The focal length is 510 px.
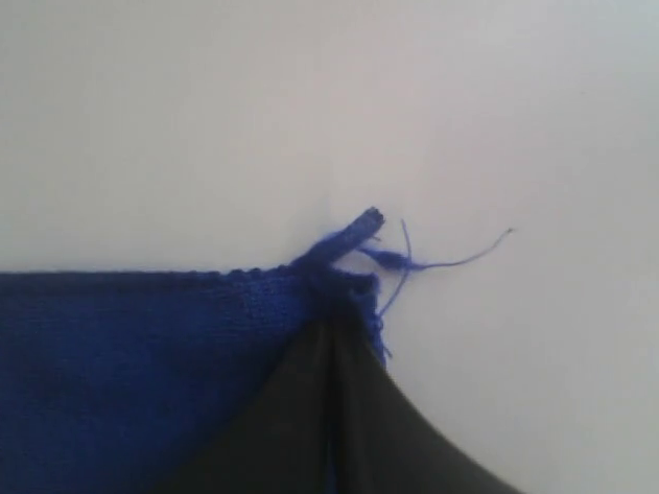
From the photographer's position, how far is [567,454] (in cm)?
13.6

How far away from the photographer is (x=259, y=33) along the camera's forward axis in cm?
13.1

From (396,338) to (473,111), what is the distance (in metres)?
0.064

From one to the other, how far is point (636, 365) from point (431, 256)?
0.063 metres

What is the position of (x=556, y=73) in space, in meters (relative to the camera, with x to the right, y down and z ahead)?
(0.063, -0.048, 0.142)

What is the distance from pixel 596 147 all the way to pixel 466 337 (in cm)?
6.4

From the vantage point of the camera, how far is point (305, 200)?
0.130 m

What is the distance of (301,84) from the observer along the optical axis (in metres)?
0.132

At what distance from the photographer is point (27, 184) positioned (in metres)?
0.121

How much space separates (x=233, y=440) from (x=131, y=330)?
2.23 inches

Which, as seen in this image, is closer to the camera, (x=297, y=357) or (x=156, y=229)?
(x=297, y=357)

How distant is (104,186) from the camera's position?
124mm

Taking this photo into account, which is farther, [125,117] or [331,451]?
[125,117]

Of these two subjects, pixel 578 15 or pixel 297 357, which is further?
pixel 578 15

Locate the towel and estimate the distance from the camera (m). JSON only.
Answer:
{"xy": [121, 352], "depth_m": 0.117}

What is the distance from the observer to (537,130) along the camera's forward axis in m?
0.140

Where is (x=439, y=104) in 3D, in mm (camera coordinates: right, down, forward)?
(29, -38, 137)

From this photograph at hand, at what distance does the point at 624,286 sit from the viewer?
0.141m
